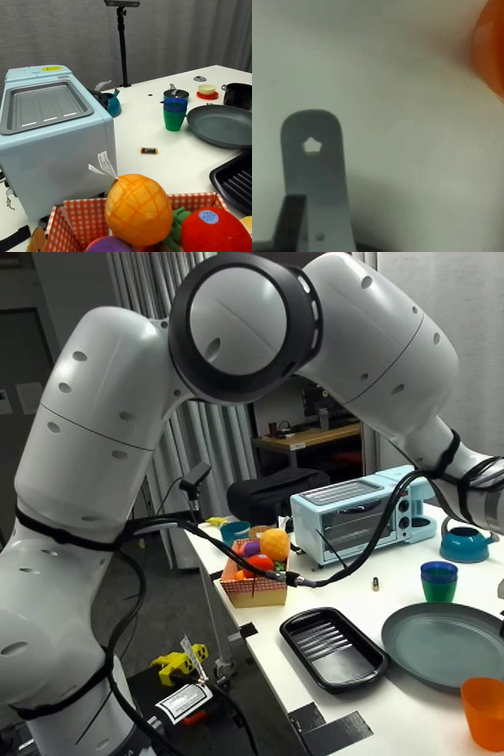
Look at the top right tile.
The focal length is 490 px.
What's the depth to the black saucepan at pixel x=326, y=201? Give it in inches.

7.3 inches.

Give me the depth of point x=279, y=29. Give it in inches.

9.7 inches.

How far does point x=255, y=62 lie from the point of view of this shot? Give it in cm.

24.8 centimetres.

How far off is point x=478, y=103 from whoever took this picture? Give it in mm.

259 millimetres.

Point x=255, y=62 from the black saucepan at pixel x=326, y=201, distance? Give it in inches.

3.9 inches.

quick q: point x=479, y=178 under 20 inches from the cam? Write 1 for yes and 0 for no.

1

